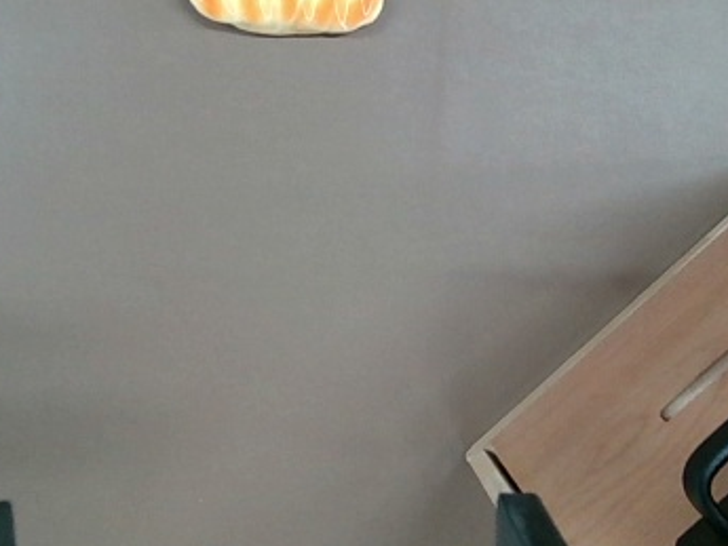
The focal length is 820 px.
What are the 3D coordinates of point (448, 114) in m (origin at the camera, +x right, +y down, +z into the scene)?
(0.060, -0.114, 0.585)

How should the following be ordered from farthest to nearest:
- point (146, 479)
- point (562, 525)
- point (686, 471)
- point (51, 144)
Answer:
point (146, 479), point (51, 144), point (562, 525), point (686, 471)

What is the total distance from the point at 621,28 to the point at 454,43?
0.400ft

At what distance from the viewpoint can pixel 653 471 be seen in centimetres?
43.7

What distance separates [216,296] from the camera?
0.583m

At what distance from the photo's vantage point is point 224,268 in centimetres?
58.2

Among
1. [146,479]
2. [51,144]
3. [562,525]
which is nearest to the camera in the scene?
[562,525]

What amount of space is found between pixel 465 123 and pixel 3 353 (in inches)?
14.52

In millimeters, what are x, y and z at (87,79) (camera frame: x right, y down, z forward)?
(-195, -136, 556)

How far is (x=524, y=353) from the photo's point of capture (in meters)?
0.611

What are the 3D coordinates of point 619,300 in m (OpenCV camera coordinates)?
(0.185, 0.019, 0.613)

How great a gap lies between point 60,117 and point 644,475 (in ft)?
1.419

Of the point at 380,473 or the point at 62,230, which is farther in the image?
the point at 380,473

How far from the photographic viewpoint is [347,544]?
0.615m

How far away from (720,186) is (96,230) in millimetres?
453

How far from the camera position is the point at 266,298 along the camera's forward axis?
0.587 meters

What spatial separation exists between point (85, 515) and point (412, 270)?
29.5cm

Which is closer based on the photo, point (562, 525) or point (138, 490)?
point (562, 525)

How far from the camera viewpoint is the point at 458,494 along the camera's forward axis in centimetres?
61.9

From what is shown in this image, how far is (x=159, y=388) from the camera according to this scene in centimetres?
58.7

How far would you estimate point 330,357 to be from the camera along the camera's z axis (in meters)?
0.597

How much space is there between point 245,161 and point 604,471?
0.305 meters
